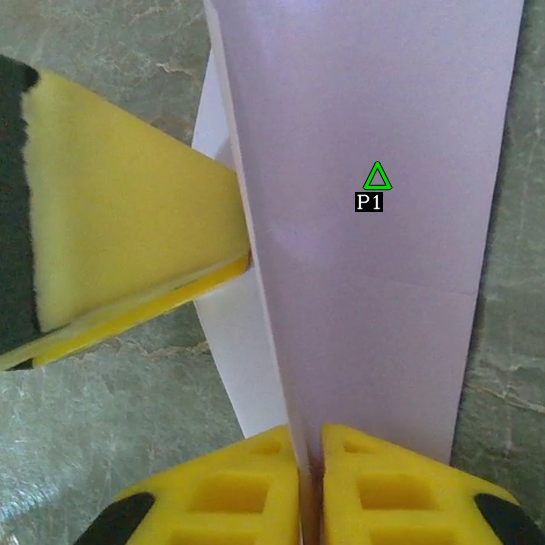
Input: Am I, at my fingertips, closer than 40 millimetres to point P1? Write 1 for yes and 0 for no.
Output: 0
